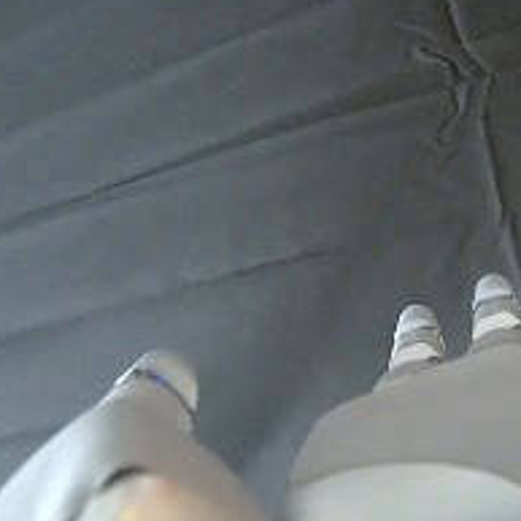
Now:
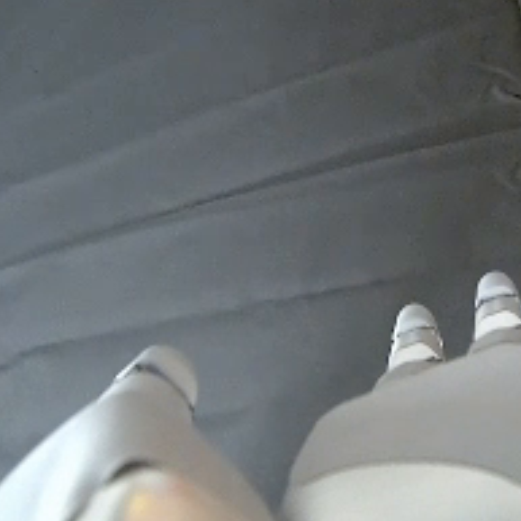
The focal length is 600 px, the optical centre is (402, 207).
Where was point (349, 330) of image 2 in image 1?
[284, 306]
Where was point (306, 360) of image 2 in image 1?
[240, 339]
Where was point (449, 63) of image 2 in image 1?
[367, 24]
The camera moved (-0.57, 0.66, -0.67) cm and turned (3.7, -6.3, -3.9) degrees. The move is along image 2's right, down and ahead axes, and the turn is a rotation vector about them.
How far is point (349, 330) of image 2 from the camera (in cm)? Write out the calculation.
Match in image 1: (284, 306)
Lens distortion: small, but non-square pixels can throw off triangulation
Depth by eye: about 54.7 cm
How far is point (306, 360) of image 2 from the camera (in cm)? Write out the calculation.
Match in image 1: (240, 339)
Lens distortion: small, but non-square pixels can throw off triangulation
Depth by eye: about 54.8 cm
